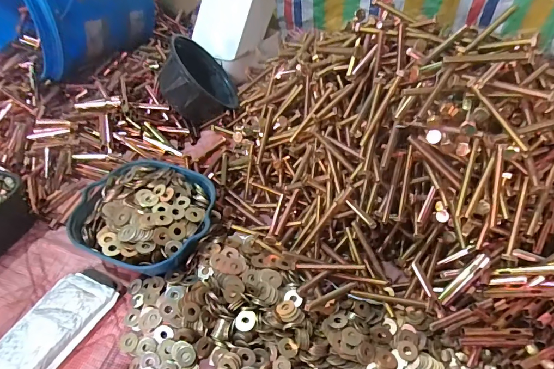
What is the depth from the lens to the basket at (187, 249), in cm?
55.4
